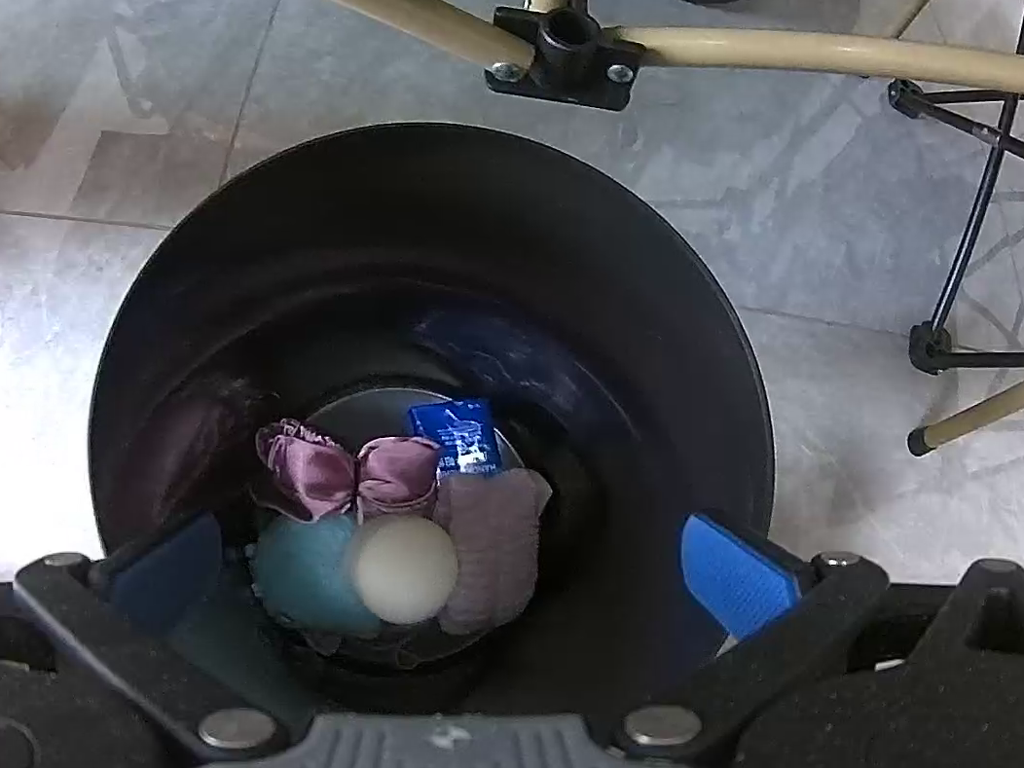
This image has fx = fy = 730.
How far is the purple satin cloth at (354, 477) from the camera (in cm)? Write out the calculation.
Real span ≈ 10.0 cm
Edges: (265, 465), (435, 489)
Span in the image = sqrt((435 - 265)^2 + (489 - 465)^2) = 172 px
Distance from the camera = focal length * real span / span in the image = 730 * 10.0 / 172 = 42.4 cm
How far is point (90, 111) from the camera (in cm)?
55.1
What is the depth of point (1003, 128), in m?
0.494
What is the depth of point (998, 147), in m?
0.493
